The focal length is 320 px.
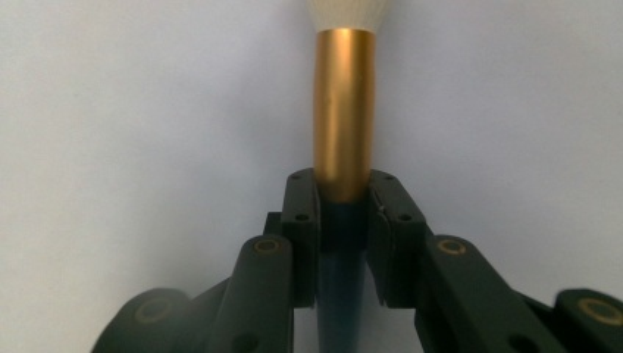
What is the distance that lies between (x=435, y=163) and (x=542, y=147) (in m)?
0.036

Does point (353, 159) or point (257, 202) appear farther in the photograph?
point (257, 202)

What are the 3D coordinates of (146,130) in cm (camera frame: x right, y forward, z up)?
(-6.0, 11.6, 1.7)

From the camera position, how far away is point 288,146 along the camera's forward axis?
0.114 meters

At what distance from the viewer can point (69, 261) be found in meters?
0.126

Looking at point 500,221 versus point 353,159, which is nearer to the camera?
point 353,159

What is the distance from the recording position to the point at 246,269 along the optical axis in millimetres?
60

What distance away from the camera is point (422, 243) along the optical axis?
0.231 feet

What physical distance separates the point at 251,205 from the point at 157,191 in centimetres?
3.6

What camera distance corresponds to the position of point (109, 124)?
0.117m

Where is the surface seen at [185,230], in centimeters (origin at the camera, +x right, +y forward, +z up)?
(-4.7, 12.1, -2.0)

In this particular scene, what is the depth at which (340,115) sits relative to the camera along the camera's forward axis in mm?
74

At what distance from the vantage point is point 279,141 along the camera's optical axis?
0.373ft

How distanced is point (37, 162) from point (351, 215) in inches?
4.83

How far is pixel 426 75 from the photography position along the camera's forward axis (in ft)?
0.352

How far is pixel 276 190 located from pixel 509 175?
81mm

